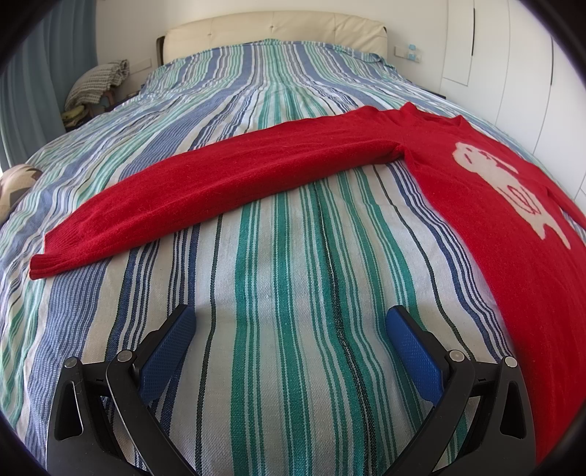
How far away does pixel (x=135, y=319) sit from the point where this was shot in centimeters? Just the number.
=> 8.0
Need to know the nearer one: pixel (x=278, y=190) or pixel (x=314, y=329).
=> pixel (x=314, y=329)
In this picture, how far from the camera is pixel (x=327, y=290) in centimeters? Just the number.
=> 9.4
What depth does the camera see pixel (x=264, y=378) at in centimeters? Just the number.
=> 6.9
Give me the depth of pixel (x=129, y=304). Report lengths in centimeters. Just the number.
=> 8.4
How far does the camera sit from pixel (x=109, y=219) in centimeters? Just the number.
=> 11.4
